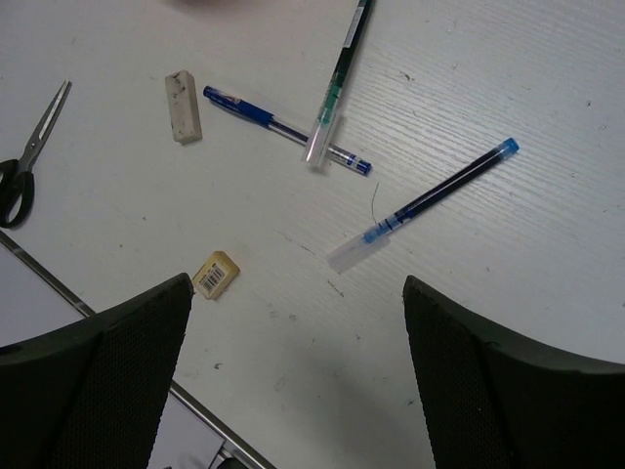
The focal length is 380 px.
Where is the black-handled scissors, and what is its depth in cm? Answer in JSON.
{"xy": [16, 171], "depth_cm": 37.5}
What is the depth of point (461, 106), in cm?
24.6
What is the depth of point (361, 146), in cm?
26.8
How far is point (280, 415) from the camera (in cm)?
28.8
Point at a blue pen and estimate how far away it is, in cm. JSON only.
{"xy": [365, 243], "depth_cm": 26.6}
